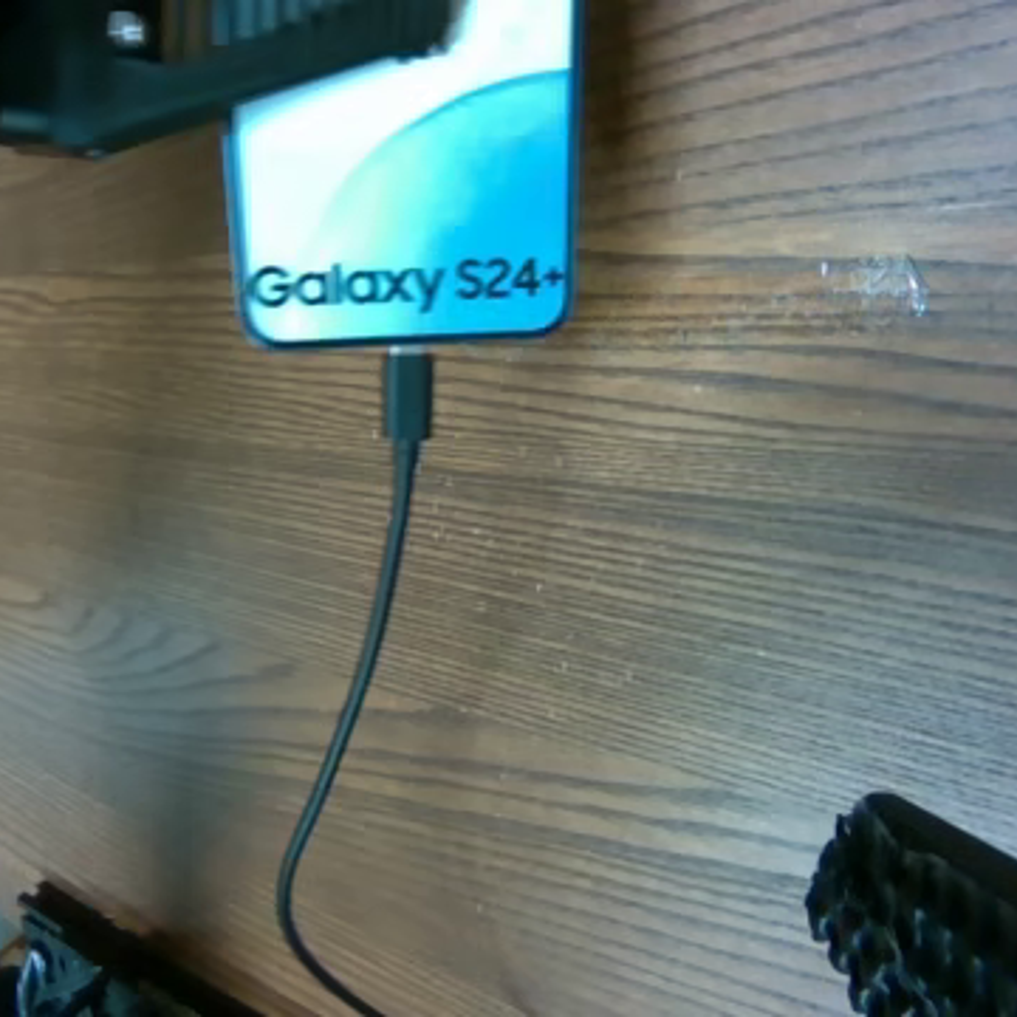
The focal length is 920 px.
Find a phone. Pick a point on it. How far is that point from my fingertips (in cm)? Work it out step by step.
Where the fingertips would meet: at (399, 841), depth ≈ 9.5 cm
Phone: at (405, 159), depth ≈ 19.2 cm
Ahead = object depth - fingertip depth = 19.2 - 9.5 = 9.7 cm
Right of the fingertips ≈ 0.1 cm
Down from the fingertips ≈ -10.7 cm
Straight-line distance = √(ahead² + right² + down²) = √(9.7² + 0.1² + (-10.7)²) = 14.4 cm
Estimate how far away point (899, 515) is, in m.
0.228
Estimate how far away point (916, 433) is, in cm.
22.2
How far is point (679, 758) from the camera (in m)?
0.282
